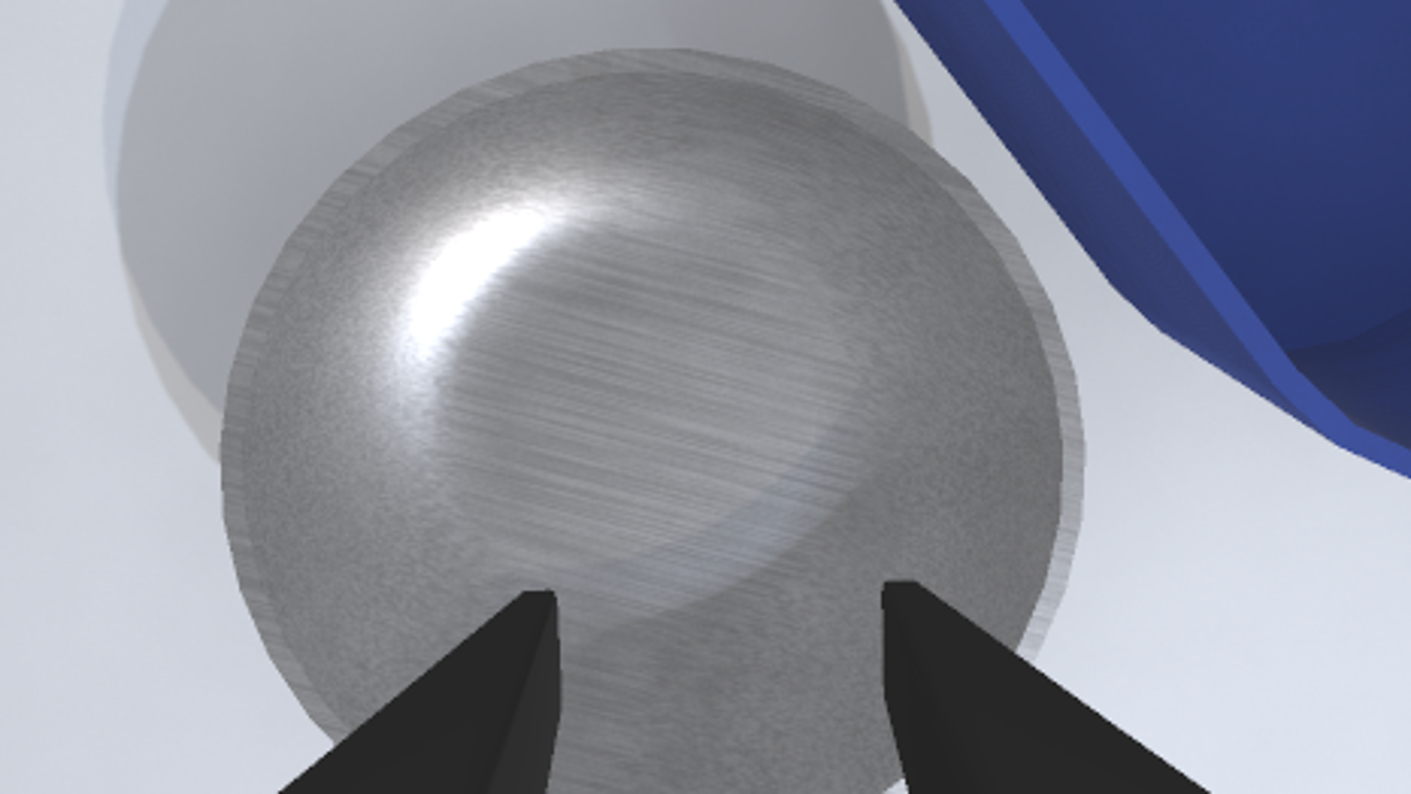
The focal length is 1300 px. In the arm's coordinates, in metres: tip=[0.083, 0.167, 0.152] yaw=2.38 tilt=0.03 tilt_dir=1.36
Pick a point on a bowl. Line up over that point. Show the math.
Bowl: pixel (655, 437)
Going straight down, the gripper lands at: (706, 442)
Error right in the image ≈ -0.008 m
Error up in the image ≈ 0.001 m
Image right, in the arm's axes = (cos(yaw), sin(yaw)) = (cos(2.38), sin(2.38)) = (-0.724, 0.690)
Image up, in the arm's axes = (-sin(yaw), cos(yaw)) = (-0.690, -0.724)
Move = error right × image right + error up × image up = -0.008 × (-0.724, 0.690) + 0.001 × (-0.690, -0.724) = (0.005, -0.006) m
Target = tip + move = (0.083, 0.167) + (0.005, -0.006) = (0.088, 0.161) m
Length of the move = √(0.005² + (-0.006)²) = 0.008 m
Lined up before moving (within 0.02 m)? 0.008 < 0.02, so yes
